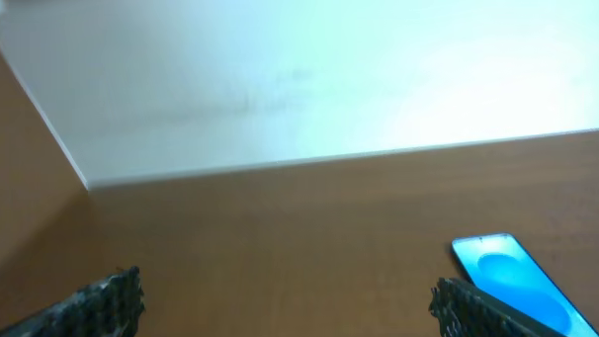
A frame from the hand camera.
Q1. I need to line up with the phone at (x=501, y=267). How far sideways?
A1. right: 23.0 cm

Q2. How far must you still advance to be level with the phone at (x=501, y=267)?
A2. 20.3 cm

